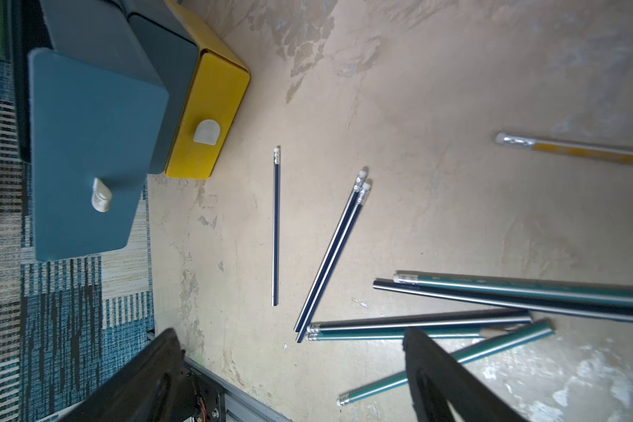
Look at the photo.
Question: Relative to the gripper, how far over to the left or right is the yellow drawer at pixel (219, 85) in cm?
Answer: 9.9 to the left

Question: If we only count the gripper's forward direction, how far is the yellow drawer at pixel (219, 85) from the fingertips in cm?
Answer: 29.0

